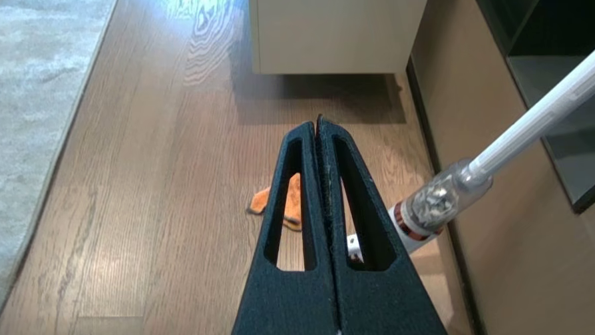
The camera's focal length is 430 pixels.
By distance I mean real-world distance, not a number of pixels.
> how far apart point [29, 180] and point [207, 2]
approximately 790 mm
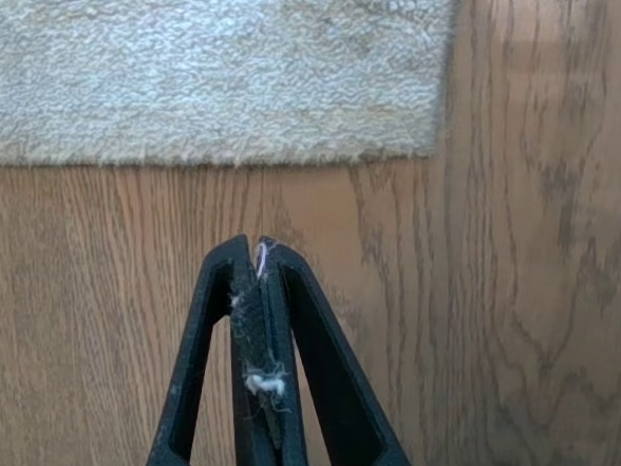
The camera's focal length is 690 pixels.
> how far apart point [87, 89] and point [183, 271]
approximately 132 mm
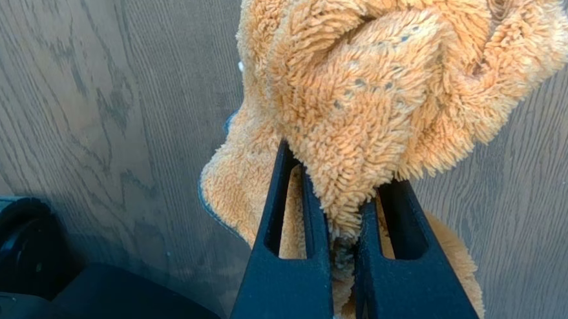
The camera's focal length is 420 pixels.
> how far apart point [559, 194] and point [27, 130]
approximately 596 mm
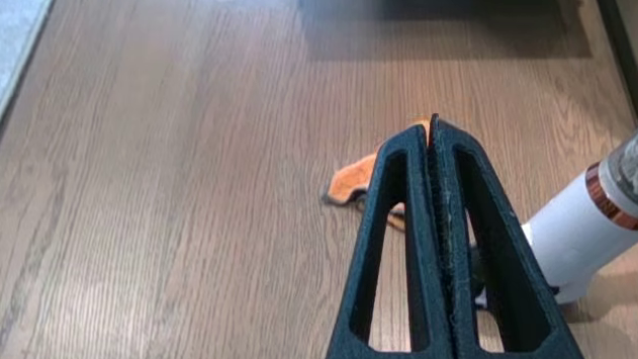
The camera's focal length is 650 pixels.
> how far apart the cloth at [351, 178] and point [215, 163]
approximately 190 mm
